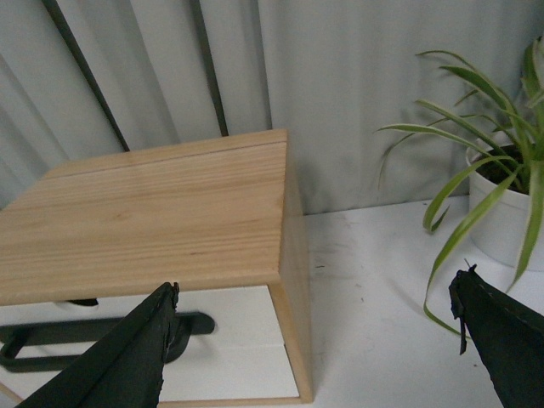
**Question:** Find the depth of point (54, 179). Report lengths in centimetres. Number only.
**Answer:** 45.9

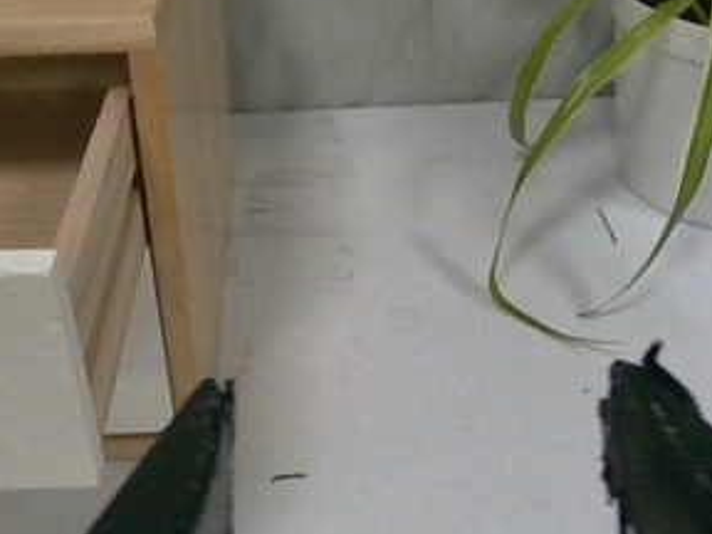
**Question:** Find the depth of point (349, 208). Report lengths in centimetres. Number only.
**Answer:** 61.0

